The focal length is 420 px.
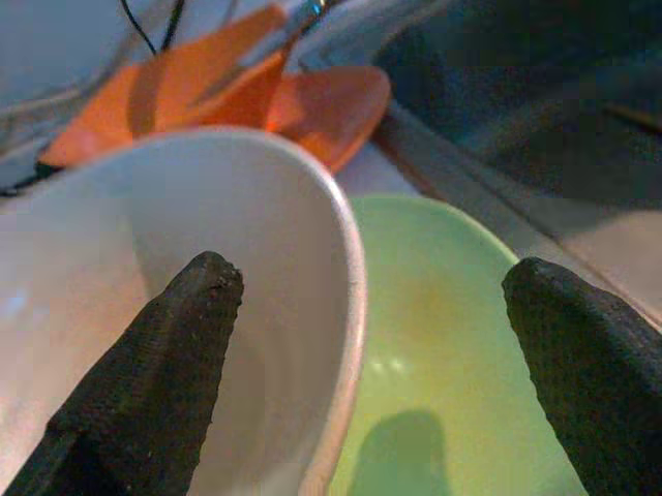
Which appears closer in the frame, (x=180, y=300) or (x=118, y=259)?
(x=180, y=300)

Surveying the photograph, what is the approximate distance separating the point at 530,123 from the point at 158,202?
43.8 cm

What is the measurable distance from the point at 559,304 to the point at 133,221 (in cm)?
14.3

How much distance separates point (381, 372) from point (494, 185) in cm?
11.0

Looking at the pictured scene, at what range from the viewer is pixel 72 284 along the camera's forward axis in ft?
0.512

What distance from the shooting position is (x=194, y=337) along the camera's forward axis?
0.076 m

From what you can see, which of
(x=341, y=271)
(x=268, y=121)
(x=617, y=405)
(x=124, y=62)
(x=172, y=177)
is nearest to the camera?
(x=617, y=405)

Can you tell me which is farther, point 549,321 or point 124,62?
point 124,62

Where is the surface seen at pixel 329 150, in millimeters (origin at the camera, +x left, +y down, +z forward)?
(3, -63, 262)

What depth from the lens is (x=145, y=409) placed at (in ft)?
0.198

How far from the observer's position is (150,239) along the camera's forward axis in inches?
6.26

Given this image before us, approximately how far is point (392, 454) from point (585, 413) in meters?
0.077

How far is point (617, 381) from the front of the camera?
63mm

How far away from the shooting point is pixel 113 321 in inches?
6.29

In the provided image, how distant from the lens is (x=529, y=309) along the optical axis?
8.8 centimetres

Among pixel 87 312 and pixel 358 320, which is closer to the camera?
pixel 358 320

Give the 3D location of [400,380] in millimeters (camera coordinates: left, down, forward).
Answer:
(-24, 45, 147)

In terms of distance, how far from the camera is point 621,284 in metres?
0.148

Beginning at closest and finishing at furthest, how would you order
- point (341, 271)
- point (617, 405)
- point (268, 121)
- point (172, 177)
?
point (617, 405) → point (341, 271) → point (172, 177) → point (268, 121)

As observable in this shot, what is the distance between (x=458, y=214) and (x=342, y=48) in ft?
0.970

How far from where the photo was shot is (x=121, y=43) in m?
0.393

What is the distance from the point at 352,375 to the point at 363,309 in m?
0.015

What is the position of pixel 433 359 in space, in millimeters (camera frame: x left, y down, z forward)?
(-35, 37, 146)
